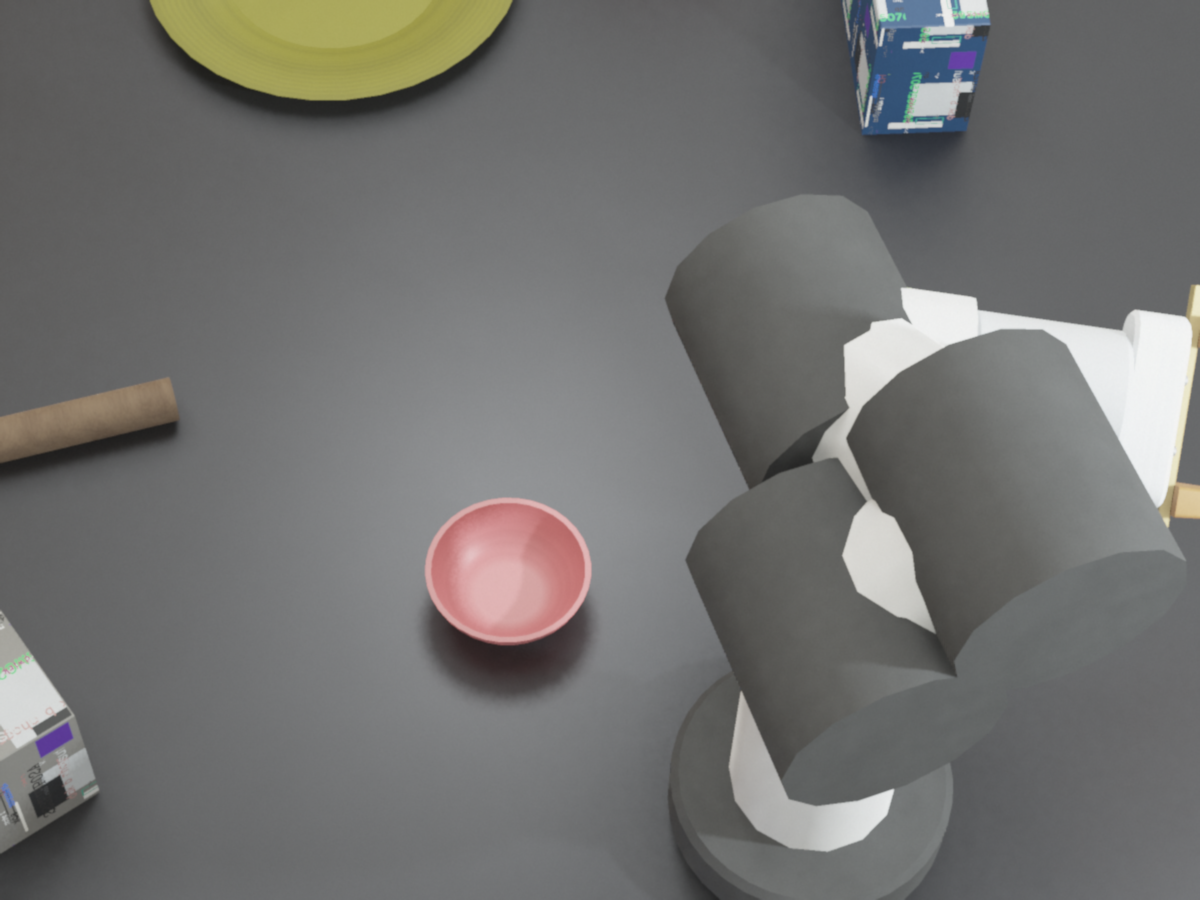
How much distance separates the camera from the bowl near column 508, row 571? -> Its depth is about 1.41 m.
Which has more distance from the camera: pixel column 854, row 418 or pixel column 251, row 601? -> Pixel column 251, row 601 sits farther back.
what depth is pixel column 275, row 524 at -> I'd estimate 1.43 m.
